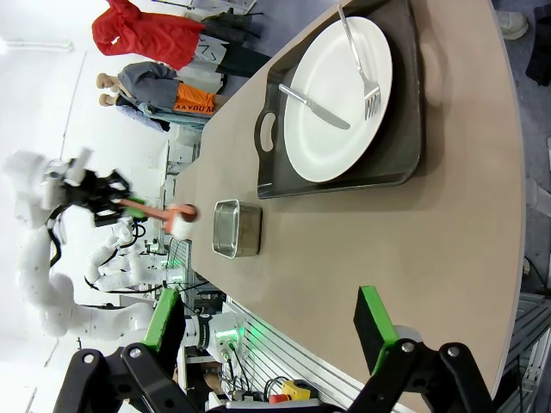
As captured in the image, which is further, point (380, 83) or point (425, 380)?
point (380, 83)

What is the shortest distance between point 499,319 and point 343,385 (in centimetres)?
46.4

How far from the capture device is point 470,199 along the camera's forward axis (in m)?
0.257

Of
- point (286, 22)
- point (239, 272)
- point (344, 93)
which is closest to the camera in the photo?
point (344, 93)

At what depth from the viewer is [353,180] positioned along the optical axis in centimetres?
40.9

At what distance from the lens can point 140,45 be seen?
1.939 m

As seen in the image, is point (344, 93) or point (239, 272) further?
point (239, 272)

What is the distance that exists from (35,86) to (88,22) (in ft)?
4.394

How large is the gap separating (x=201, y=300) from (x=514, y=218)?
2.149m

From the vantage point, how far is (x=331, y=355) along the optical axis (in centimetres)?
41.4

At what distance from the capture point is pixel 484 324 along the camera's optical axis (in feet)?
0.741

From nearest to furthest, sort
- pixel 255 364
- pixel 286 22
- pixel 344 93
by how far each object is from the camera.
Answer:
1. pixel 344 93
2. pixel 255 364
3. pixel 286 22

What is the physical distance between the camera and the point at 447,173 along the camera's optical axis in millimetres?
283

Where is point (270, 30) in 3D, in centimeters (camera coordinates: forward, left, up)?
(342.5, 6.7, 225.4)

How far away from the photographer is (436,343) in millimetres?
270

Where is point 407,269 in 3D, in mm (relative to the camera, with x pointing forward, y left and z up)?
(319, -145, -64)

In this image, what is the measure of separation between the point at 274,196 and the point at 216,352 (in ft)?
2.481

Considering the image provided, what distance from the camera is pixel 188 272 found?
2.110 metres

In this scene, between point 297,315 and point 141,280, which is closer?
point 297,315

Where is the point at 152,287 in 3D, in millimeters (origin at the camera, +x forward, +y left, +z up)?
(2105, 898, -554)

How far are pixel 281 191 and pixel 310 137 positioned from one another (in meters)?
0.126

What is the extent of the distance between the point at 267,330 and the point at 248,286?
0.293 m

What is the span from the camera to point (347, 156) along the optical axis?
395mm
